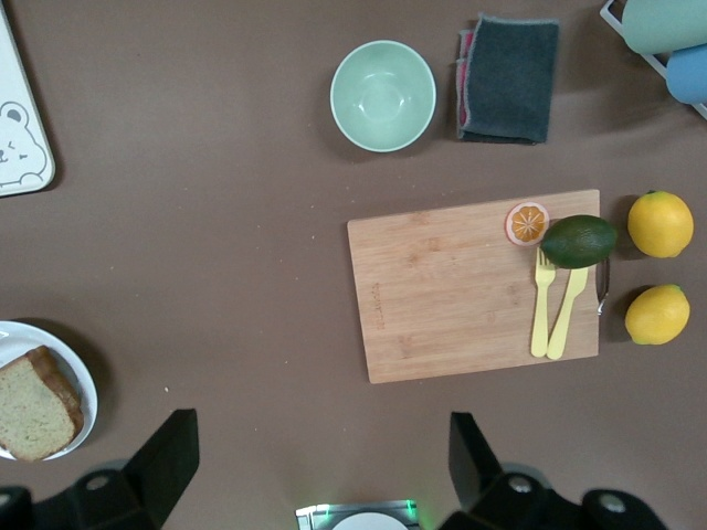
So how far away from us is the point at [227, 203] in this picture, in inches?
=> ~22.4in
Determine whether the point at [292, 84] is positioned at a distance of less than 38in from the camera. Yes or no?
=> yes
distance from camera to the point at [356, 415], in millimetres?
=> ~644mm
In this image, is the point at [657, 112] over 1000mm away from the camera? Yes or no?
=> no
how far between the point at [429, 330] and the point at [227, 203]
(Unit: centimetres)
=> ~32.5cm
